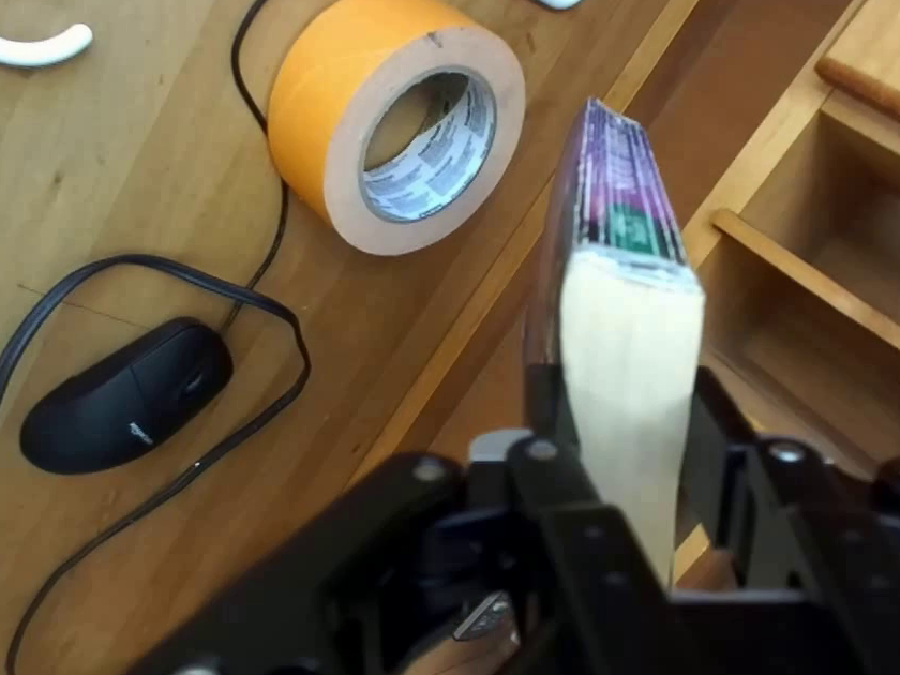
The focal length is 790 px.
<question>distance camera the orange tape roll
(Unit: cm)</question>
<answer>32.2</answer>
<question>Tell me if the orange tape roll is wider than 7 centimeters.</question>
<answer>Yep.</answer>
<question>Need depth of the cubbyholes from the camera. (Unit: cm)</question>
<answer>33.1</answer>
<question>Say how far the orange tape roll at column 353, row 87 is from the book at column 631, row 333. (Unit: cm)</question>
<answer>20.3</answer>
